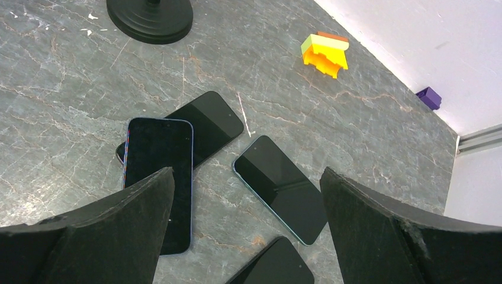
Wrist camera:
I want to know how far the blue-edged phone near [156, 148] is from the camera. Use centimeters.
28.1 cm
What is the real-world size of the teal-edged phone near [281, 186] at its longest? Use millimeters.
145 mm
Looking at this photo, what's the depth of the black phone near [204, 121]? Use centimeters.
32.3 cm
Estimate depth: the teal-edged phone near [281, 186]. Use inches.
13.0 in
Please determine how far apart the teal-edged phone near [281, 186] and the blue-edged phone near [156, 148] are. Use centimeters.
16.0 cm
